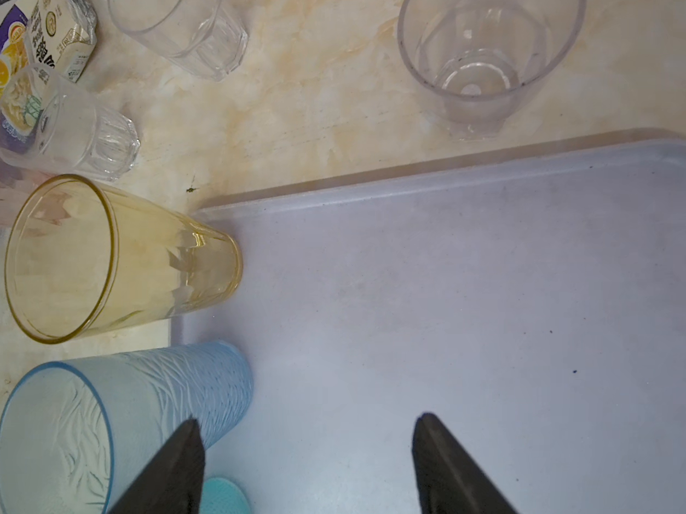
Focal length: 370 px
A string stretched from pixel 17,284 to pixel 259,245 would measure 6.2 in.
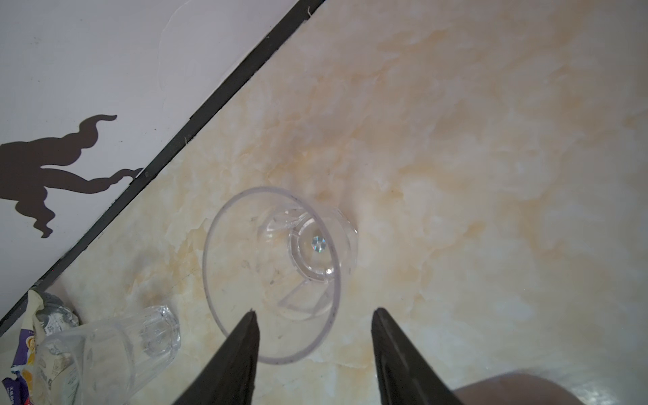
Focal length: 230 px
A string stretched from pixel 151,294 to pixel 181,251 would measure 2.9 in.
